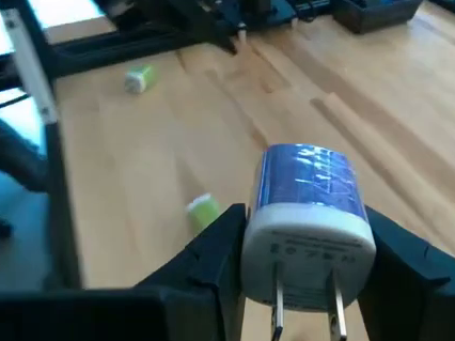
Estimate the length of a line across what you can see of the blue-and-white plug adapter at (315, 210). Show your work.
Physical span ≈ 4.2 cm
Endpoints: (298, 309), (326, 149)
Span in pixels = √((326 − 298)² + (309 − 149)²) = 162 px
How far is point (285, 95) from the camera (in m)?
0.500
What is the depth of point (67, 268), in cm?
31.6
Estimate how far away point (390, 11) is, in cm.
61.0
